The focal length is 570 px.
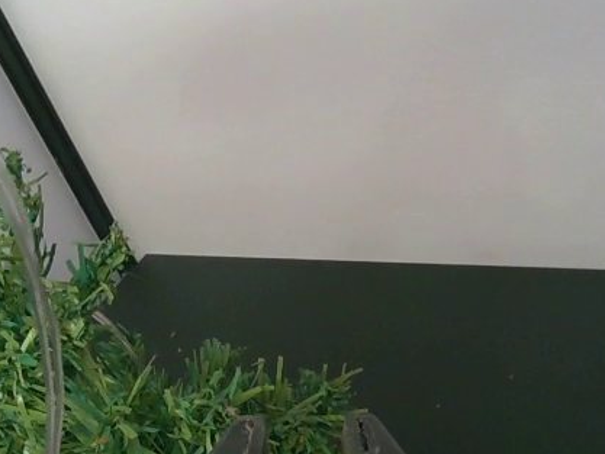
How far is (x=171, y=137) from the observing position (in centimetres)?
82.2

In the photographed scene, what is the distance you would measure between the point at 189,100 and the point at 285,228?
0.746 feet

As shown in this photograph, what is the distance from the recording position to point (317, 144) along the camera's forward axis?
733 mm

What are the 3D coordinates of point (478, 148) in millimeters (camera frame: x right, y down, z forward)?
(199, -88, 652)

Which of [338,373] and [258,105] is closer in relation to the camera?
[338,373]

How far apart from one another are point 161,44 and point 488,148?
0.425 metres

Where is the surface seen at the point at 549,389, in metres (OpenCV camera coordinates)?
(0.245, 0.161, 0.561)

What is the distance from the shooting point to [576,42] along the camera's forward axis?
0.548 meters

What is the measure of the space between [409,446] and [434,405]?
0.176 ft

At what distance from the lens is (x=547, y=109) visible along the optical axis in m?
0.595

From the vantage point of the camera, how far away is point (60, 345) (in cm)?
16.6

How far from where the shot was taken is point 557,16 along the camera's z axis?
542 mm

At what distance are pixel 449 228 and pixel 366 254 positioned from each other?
5.19 inches

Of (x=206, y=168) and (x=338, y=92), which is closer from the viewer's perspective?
(x=338, y=92)

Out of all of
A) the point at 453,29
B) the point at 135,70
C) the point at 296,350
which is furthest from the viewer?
the point at 135,70

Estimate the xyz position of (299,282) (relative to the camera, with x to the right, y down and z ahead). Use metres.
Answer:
(-0.004, 0.080, 0.822)

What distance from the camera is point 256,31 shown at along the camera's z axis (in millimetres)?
670

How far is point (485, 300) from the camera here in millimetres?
685

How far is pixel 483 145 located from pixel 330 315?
283 millimetres

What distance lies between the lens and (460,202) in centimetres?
70.2

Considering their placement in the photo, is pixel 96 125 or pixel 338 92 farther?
pixel 96 125

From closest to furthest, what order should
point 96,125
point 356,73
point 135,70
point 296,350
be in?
point 356,73 < point 296,350 < point 135,70 < point 96,125
